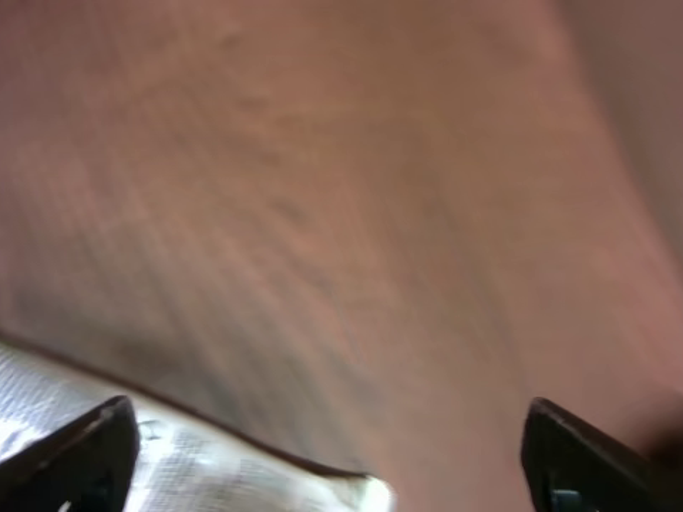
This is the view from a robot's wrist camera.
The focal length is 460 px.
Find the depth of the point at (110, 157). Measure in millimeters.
190mm
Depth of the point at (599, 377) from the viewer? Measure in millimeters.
265mm
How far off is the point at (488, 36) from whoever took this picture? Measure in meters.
0.312m
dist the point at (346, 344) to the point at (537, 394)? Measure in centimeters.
11.1cm
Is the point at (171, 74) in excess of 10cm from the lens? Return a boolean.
true
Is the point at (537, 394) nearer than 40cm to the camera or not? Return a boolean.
true
